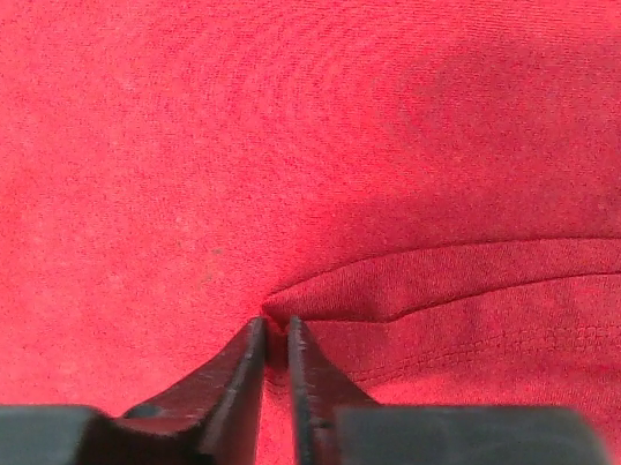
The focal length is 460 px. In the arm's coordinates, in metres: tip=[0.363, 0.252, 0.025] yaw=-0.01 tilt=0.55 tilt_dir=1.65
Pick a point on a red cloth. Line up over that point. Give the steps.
Red cloth: at (140, 167)
Spot straight below the gripper: (276, 327)
Offset right in the picture ≈ -0.042 m
Offset up in the picture ≈ 0.052 m
Picture right, in the arm's axes = (cos(yaw), sin(yaw)) = (cos(-0.01), sin(-0.01)) = (1.000, -0.010)
Picture up, in the arm's axes = (-sin(yaw), cos(yaw)) = (0.010, 1.000)
Move = offset right * picture right + offset up * picture up = -0.042 * (1.000, -0.010) + 0.052 * (0.010, 1.000) = (-0.041, 0.052) m
Target = tip + move = (0.363, 0.252) + (-0.041, 0.052) = (0.322, 0.304) m
Distance to move = sqrt((-0.041)^2 + 0.052^2) = 0.066 m
Lined up before moving (within 0.02 m)? 0.066 >= 0.02, so no
